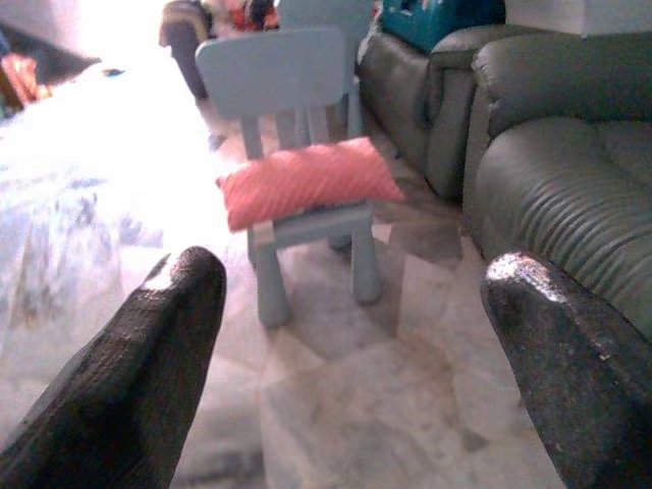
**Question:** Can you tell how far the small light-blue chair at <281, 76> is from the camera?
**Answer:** 106 centimetres

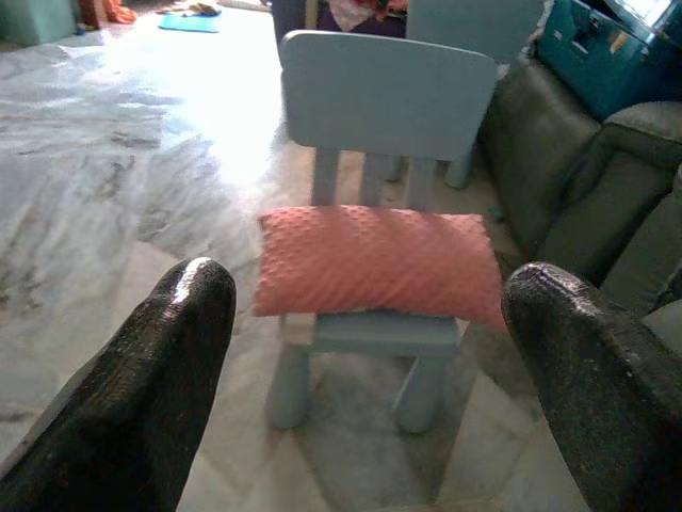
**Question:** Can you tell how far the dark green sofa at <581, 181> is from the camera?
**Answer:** 101 centimetres

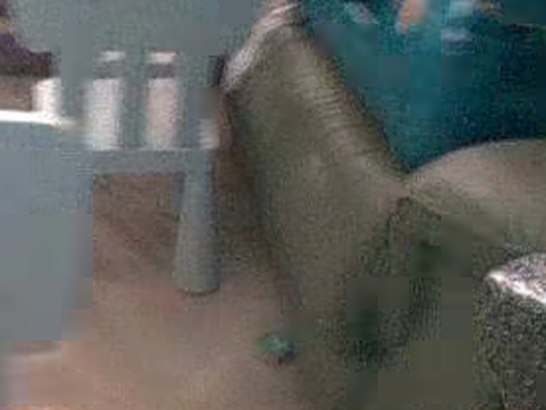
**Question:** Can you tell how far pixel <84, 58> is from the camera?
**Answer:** 115 centimetres

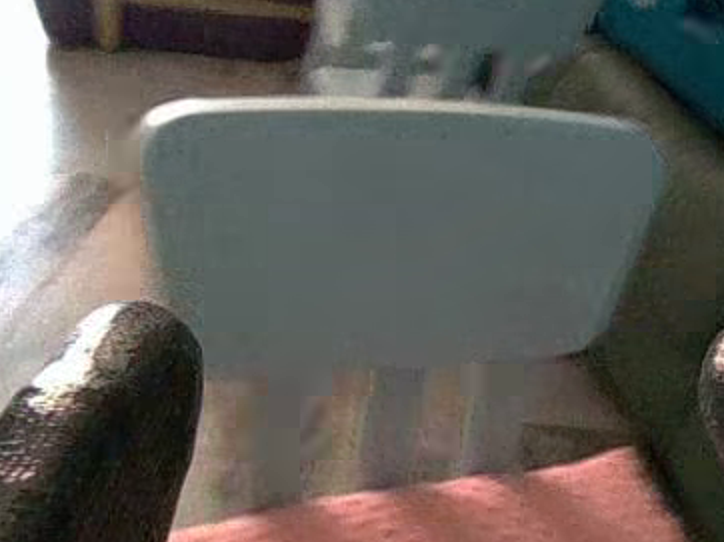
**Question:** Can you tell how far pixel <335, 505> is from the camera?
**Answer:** 61 centimetres

